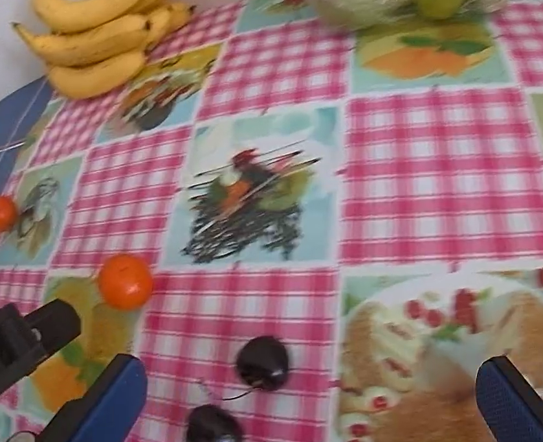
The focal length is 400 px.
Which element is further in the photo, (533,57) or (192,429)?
(533,57)

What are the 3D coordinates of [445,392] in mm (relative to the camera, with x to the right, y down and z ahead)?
(80, 79, 159)

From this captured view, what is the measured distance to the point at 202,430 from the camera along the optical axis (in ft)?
0.563

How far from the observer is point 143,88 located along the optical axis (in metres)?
0.384

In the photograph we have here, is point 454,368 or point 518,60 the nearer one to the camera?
point 454,368

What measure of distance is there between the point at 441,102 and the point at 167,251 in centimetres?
20.8

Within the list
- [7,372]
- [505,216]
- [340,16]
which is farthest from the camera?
[340,16]

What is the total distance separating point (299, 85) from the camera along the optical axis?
289mm

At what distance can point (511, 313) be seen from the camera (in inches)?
6.44

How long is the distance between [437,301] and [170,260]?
167 mm

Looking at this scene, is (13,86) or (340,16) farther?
(13,86)

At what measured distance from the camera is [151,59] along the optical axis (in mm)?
412

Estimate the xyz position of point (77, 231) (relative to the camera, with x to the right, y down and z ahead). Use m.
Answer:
(-0.165, 0.007, 0.311)

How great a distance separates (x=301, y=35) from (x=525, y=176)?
0.762 ft

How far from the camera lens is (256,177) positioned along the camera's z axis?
26.3 centimetres

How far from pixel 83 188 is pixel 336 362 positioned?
272 mm

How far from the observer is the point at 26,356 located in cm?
9.7

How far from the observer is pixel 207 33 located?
396 millimetres

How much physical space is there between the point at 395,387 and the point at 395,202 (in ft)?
0.334

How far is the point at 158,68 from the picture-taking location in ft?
1.295

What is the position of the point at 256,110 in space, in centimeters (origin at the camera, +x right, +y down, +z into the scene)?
(-1.2, -8.3, 29.3)

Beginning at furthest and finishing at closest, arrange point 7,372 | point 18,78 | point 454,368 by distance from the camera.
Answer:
point 18,78 > point 454,368 > point 7,372

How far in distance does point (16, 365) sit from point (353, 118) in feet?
0.773
